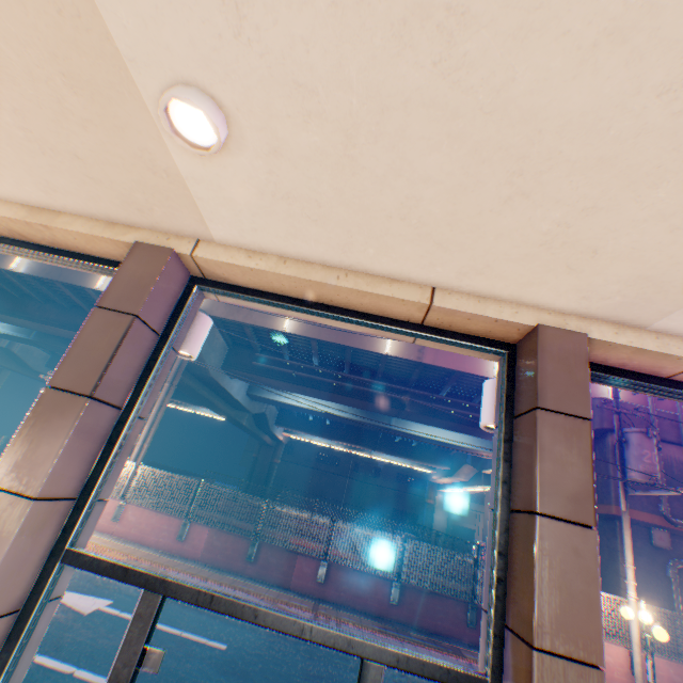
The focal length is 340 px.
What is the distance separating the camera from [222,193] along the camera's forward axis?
2.06 m

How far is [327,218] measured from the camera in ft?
6.66

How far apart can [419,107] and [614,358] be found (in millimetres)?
2142

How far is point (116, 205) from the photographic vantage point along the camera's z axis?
7.95ft

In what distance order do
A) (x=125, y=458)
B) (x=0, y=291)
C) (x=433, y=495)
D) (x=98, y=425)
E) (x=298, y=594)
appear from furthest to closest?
(x=433, y=495), (x=0, y=291), (x=298, y=594), (x=125, y=458), (x=98, y=425)

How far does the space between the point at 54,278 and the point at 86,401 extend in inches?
828

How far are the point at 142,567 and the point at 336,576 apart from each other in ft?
34.7

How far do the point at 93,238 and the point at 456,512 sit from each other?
5778cm

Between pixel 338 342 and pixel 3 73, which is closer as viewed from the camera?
pixel 3 73

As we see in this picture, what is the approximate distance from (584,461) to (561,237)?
122cm

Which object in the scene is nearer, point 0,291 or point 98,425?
point 98,425

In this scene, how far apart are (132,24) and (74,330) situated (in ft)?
80.0

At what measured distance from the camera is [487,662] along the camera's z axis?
1.78 metres

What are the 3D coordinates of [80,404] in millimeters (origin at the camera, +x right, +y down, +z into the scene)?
(-1536, 374, 2010)

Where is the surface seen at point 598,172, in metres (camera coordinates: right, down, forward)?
(1.06, -0.70, 1.41)

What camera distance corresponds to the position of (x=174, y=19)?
1.29 metres

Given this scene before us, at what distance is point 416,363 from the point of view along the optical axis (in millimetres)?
16781

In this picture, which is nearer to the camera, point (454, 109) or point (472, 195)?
point (454, 109)

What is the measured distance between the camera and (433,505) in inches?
1599

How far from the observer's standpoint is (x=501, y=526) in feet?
6.61

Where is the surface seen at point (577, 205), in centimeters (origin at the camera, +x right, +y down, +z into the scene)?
(109, -62, 157)

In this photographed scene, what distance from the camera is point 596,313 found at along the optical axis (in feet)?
7.27

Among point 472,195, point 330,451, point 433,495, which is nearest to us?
point 472,195
